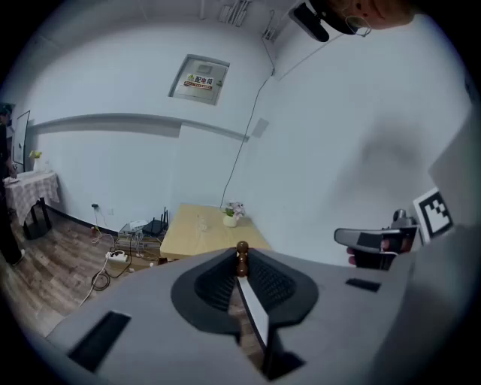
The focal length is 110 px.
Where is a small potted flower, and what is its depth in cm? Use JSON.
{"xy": [234, 210], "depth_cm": 76.0}
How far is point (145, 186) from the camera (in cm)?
98.9
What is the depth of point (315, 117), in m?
0.49
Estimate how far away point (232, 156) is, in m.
1.11
